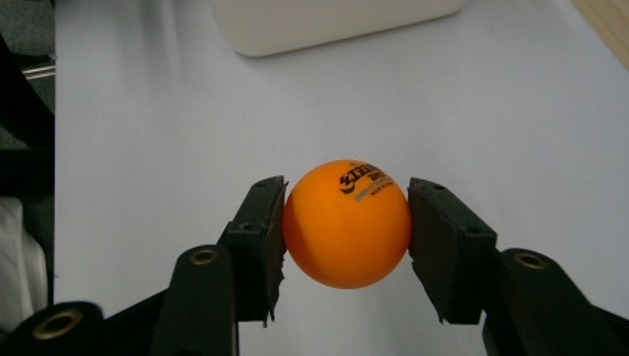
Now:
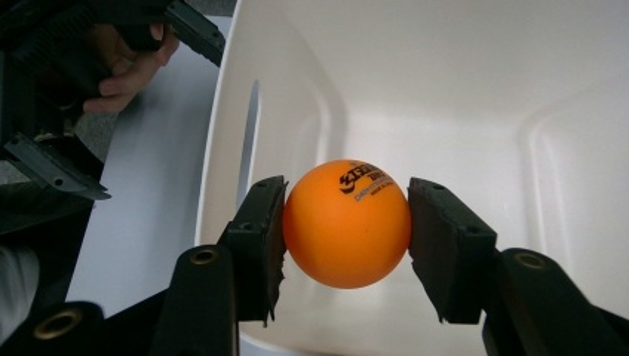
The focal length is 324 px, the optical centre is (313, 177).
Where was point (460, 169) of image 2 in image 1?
out of view
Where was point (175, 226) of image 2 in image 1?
[138, 49]
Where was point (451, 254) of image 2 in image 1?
on the gripper
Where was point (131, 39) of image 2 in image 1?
out of view
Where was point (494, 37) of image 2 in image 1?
out of view
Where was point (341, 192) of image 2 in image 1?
moved
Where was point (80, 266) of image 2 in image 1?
[61, 99]
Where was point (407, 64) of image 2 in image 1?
out of view
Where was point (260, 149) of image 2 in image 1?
out of view
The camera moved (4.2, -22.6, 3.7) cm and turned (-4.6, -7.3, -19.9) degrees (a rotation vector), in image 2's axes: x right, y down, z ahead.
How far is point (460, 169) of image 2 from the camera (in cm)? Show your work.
In image 1: out of view, so can't triangulate
Depth ≈ 27.9 cm
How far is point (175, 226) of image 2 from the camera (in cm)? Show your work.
In image 1: (138, 49)
Lens distortion: small
Without the rotation = (138, 49) rotated by (4.6, 7.3, 19.9) degrees = (238, -20)
Shift in y = -20 - 226 = -246 px
Pixels from centre = -20 - 177 = -197 px
Depth = (focal length * move down - pixels from centre * move ahead) / shift = (324 * (-22.6) - (-197) * 3.7) / (-246) = (-7322.4 - (-728.9)) / (-246) = -6593.5 / (-246) = 26.8 cm
